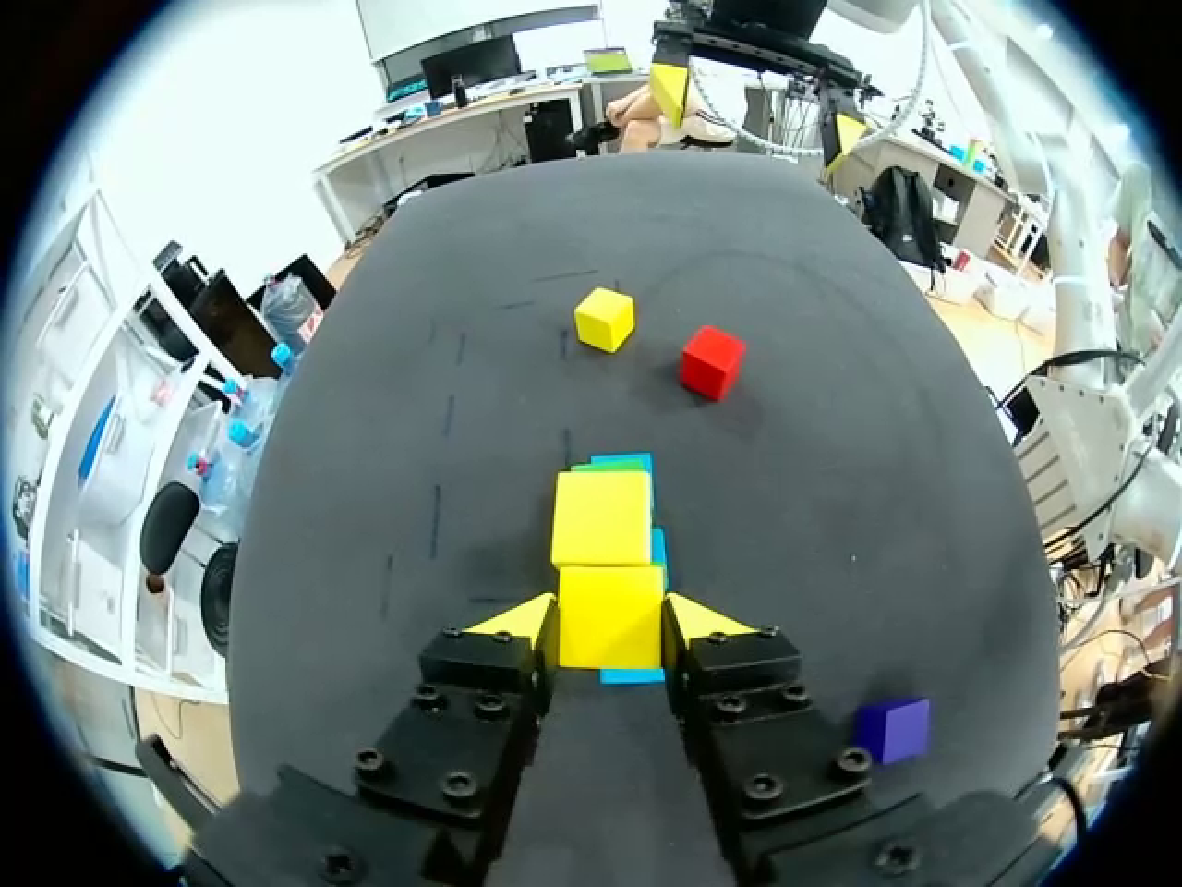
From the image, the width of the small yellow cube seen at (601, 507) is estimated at 3cm.
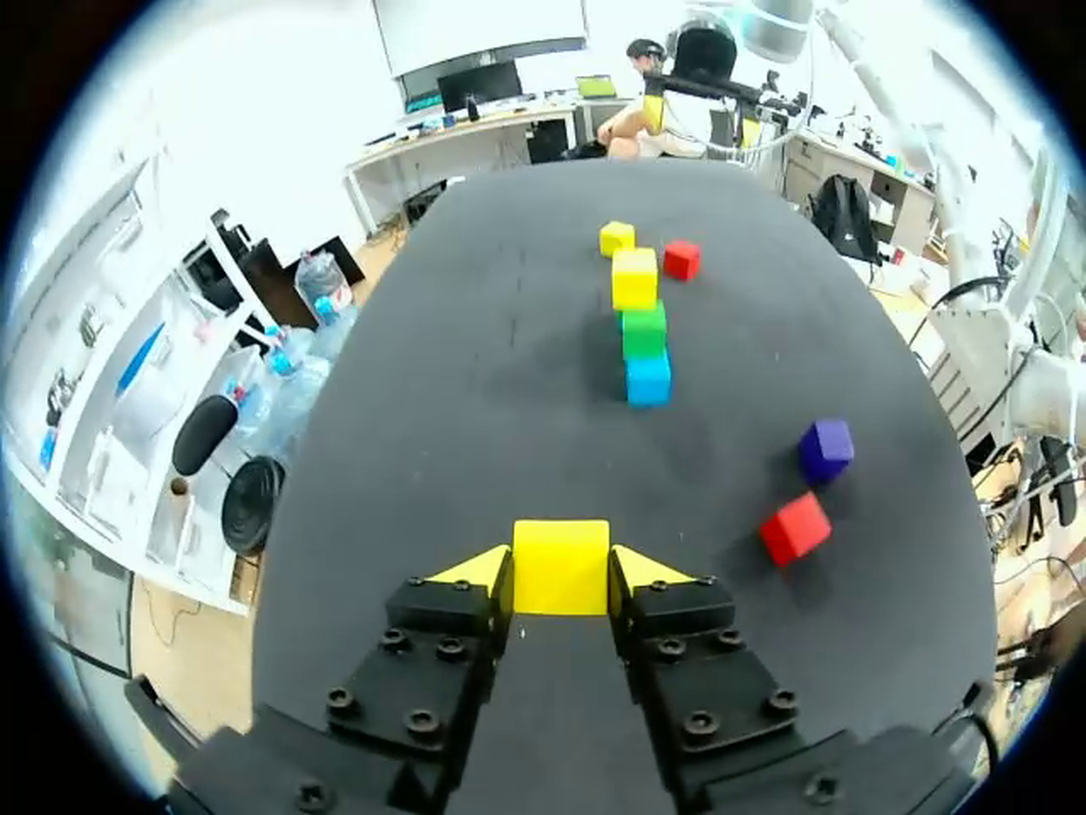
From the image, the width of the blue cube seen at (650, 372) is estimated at 3cm.
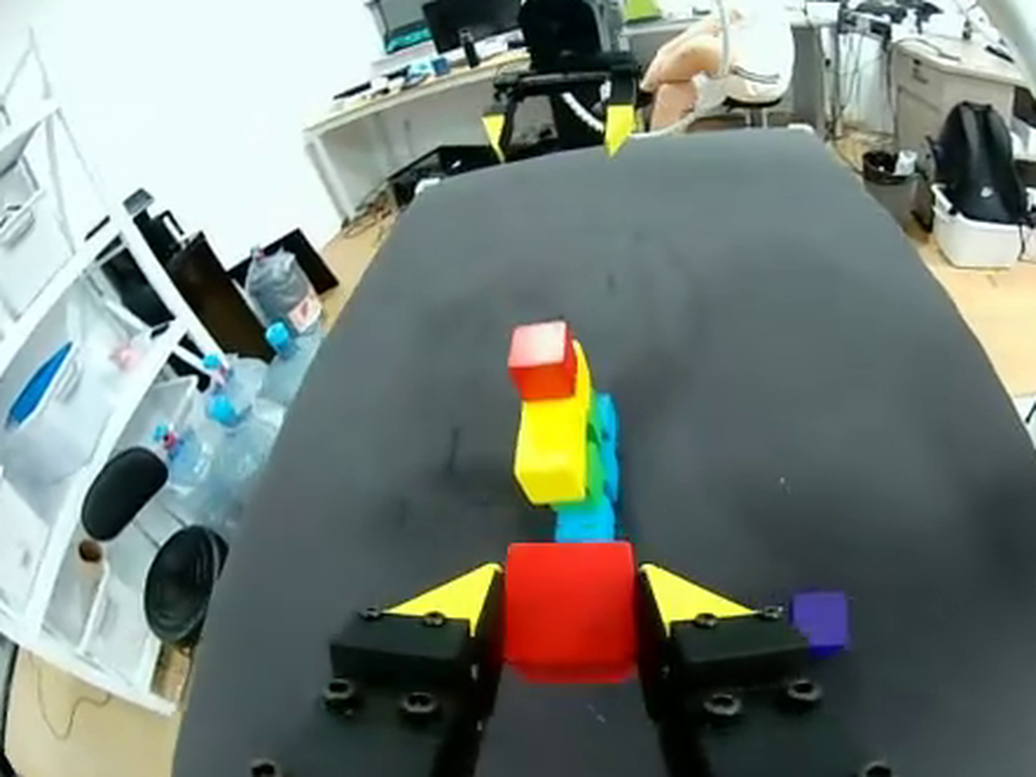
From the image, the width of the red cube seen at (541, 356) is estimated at 4cm.
